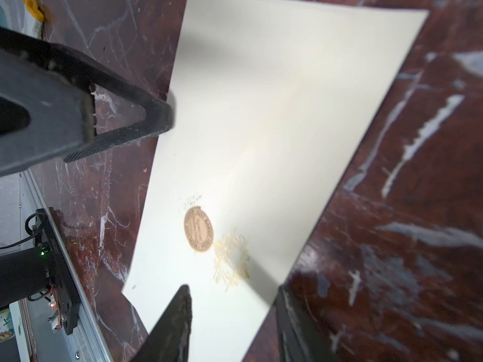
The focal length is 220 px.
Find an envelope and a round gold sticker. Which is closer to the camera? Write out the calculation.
Envelope: at (286, 69), depth ≈ 8.8 cm
Round gold sticker: at (197, 225), depth ≈ 12.9 cm
Compare the depths: 8.8 < 12.9
Answer: envelope
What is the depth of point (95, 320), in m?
0.253
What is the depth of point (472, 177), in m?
0.058
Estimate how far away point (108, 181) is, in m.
0.205
